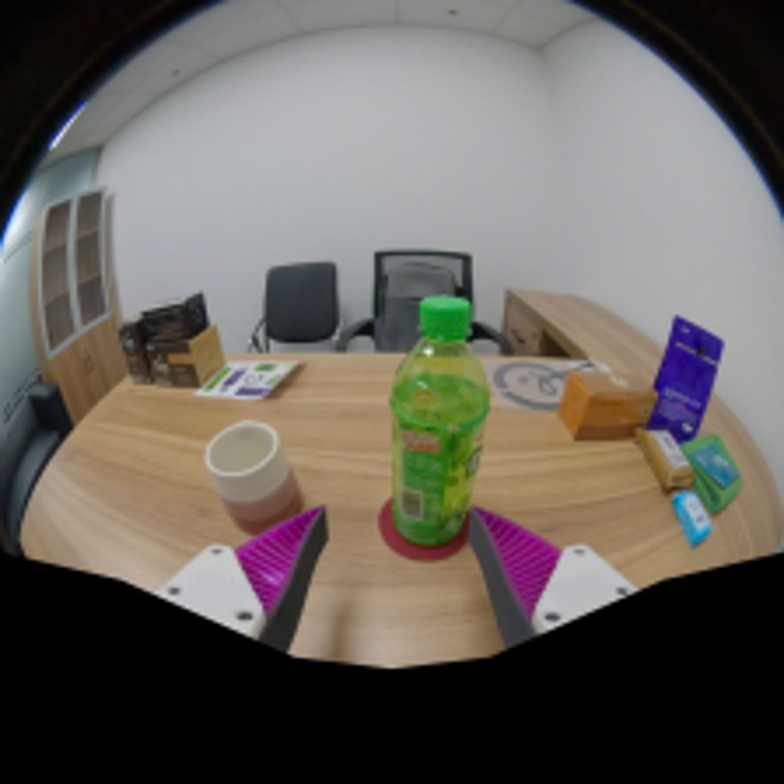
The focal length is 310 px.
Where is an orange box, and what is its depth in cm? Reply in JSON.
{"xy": [603, 407], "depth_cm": 33.5}
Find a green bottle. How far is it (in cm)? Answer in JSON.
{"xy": [435, 435], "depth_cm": 17.4}
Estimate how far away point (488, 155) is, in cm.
117.5
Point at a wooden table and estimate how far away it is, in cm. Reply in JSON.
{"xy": [351, 439], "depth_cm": 37.8}
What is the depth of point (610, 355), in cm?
63.1
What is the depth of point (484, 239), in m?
1.407
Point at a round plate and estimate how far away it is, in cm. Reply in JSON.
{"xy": [537, 379], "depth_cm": 50.9}
